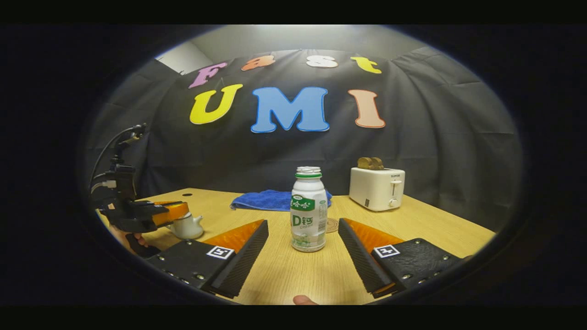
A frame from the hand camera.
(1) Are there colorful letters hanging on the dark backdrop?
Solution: Yes, there are.
(2) Next, the distance between the spot at (191, 167) and the spot at (401, 191). (Unit: mm)
Solution: A straight line from the spot at (191, 167) to the spot at (401, 191) would be 1004 mm long.
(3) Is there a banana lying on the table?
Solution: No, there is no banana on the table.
(4) i need the depth for the small white ceramic teapot seen at (186, 225)
(Unit: mm)
Solution: The camera depth at the small white ceramic teapot seen at (186, 225) is 193 mm.
(5) Say how far the spot at (367, 206) is from the small white ceramic teapot seen at (186, 225). (Unit: mm)
Solution: Measured in 3D, the distance from the spot at (367, 206) to the small white ceramic teapot seen at (186, 225) is 515 mm.
(6) What distance is the spot at (206, 133) from the camera at in mm?
Solution: The camera sees the spot at (206, 133) at a depth of 590 mm.
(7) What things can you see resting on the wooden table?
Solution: A bottle, a toaster, a blue cloth and a small white pot.
